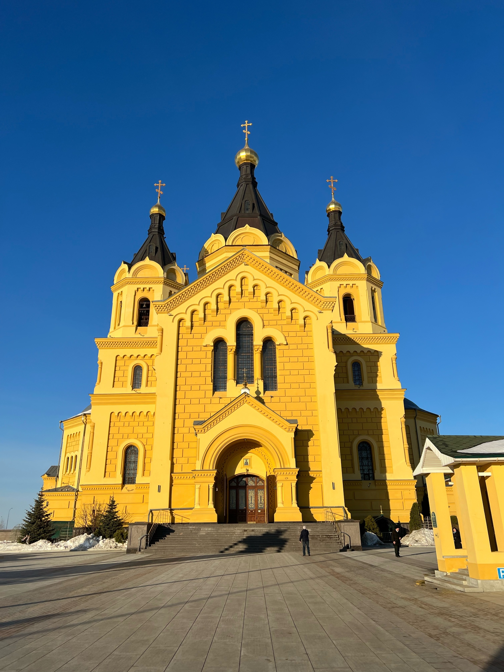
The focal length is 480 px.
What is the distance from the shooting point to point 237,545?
1772 centimetres

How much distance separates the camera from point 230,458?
72.5ft

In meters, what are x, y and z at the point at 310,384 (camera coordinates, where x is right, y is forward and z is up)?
(2.76, 22.61, -2.30)

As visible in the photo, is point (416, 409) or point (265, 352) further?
point (416, 409)

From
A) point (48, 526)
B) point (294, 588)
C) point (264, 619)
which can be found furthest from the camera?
point (48, 526)

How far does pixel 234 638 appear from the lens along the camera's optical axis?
6.02 meters

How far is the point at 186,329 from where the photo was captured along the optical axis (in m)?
23.8

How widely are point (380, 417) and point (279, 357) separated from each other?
842 cm

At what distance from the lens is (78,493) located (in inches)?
1200

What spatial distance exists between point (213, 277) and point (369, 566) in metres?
15.6

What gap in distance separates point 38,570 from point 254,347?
1279 cm

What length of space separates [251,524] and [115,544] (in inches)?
282

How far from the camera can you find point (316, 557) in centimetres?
1589

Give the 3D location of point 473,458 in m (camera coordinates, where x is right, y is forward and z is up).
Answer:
(4.36, 9.48, -2.41)

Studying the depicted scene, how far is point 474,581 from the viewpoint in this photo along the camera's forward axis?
9031mm

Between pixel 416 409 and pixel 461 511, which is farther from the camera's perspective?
pixel 416 409

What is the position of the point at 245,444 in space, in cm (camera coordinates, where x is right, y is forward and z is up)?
(-28, 2178, -493)

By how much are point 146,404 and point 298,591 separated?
2011cm

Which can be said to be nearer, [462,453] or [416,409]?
[462,453]

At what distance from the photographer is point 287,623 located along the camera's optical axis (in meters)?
6.77

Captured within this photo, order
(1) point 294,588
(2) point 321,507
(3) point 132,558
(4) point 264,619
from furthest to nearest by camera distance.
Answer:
(2) point 321,507 → (3) point 132,558 → (1) point 294,588 → (4) point 264,619

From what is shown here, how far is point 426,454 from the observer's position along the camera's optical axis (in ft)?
37.0

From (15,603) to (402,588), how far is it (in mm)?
7399
